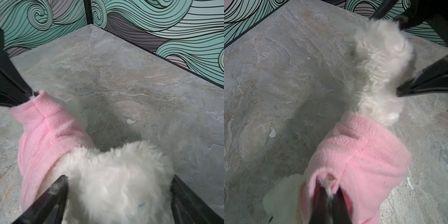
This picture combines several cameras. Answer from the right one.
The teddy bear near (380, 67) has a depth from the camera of 123 mm.
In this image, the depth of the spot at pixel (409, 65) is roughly 124 mm.
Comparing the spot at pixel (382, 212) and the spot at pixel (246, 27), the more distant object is the spot at pixel (246, 27).
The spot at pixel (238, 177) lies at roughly 239 mm from the camera.
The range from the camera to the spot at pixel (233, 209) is 216 mm.
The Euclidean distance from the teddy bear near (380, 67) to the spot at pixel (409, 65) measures 27 mm.
